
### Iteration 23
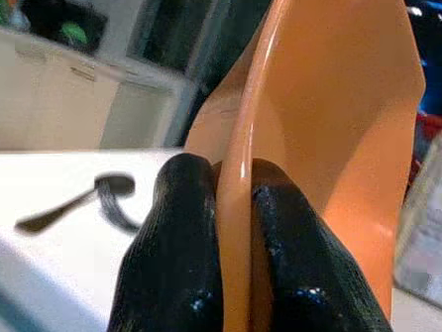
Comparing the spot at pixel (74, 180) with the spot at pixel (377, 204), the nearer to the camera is the spot at pixel (377, 204).

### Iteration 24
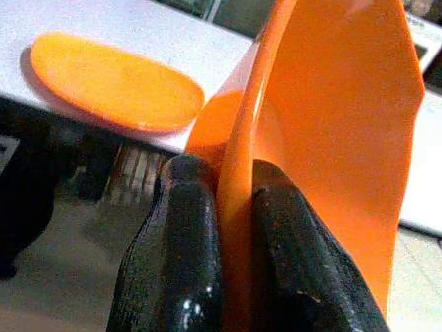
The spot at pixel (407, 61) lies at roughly 17.6 cm from the camera.
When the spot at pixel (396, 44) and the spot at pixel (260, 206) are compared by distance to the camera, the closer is the spot at pixel (260, 206).

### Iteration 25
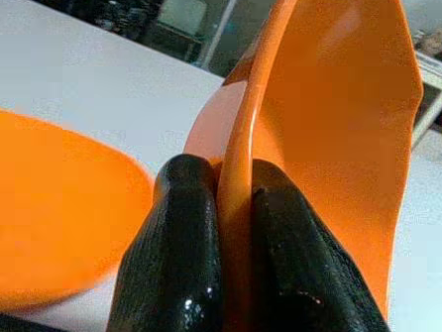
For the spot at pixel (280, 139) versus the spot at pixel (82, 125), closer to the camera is the spot at pixel (280, 139).
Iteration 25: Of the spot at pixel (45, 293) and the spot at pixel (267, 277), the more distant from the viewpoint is the spot at pixel (45, 293).
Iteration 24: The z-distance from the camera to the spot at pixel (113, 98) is 41.0 cm.
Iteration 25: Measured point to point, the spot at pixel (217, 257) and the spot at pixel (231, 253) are 1.1 cm apart.
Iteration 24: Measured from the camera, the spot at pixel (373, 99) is 19.0 cm away.
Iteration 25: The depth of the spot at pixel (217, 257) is 6.1 cm.
